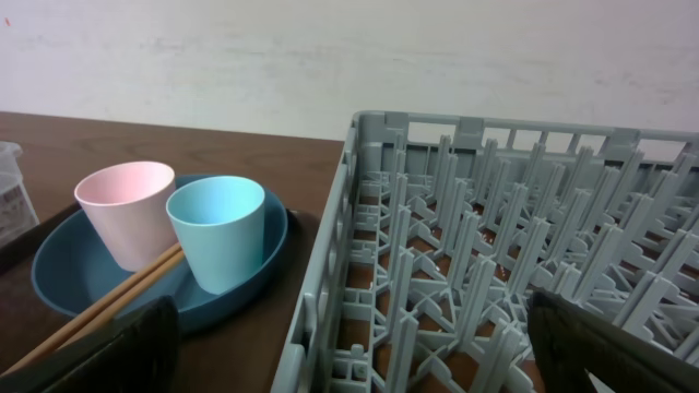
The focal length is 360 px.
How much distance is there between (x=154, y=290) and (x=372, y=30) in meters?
0.44

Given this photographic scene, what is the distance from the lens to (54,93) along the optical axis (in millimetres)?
657

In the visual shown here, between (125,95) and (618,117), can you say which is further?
(125,95)

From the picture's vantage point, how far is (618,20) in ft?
1.54

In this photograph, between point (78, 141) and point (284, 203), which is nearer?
point (284, 203)

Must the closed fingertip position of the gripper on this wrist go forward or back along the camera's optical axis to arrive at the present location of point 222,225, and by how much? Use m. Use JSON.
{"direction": "forward", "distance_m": 0.157}

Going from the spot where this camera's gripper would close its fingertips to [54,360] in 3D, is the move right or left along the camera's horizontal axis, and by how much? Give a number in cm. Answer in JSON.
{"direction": "left", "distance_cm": 5.0}

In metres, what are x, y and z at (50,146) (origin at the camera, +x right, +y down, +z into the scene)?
(-0.476, -0.077, 0.565)

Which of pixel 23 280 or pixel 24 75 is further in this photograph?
pixel 24 75

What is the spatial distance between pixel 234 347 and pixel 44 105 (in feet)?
2.30

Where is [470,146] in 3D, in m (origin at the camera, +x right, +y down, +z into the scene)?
(0.156, -0.061, 0.446)

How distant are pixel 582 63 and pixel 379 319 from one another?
0.47 meters

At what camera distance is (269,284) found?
325 mm

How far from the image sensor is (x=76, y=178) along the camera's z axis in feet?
1.59

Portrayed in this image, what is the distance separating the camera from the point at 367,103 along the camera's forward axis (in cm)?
57.7

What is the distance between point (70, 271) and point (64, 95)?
0.53m

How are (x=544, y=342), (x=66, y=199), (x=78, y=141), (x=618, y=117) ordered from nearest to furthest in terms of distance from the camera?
(x=544, y=342) < (x=66, y=199) < (x=618, y=117) < (x=78, y=141)

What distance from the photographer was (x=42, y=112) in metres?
0.68

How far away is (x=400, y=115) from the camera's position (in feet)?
1.45

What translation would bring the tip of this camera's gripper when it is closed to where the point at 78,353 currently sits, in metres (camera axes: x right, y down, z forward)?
(-0.048, -0.006, -0.031)

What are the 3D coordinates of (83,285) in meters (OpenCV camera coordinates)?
(-0.224, 0.077, 0.300)

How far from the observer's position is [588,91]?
0.52m

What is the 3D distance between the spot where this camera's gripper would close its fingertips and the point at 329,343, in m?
0.16

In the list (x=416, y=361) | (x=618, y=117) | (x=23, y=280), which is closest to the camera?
(x=416, y=361)

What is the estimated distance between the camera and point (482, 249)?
1.178 feet

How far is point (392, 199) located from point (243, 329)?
0.22 metres

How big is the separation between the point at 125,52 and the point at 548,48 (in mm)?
670
